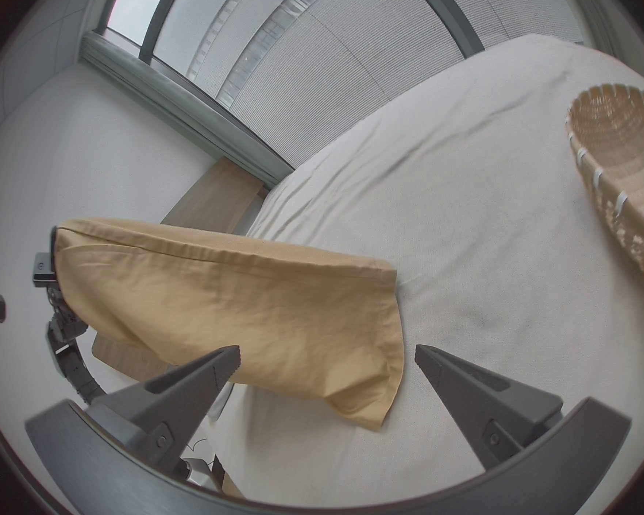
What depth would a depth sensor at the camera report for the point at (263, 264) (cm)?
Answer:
19.3 cm
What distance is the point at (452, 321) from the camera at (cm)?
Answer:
16.6 cm
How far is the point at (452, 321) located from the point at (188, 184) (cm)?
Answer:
146.1 cm
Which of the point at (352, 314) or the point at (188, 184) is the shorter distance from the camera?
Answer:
The point at (352, 314)
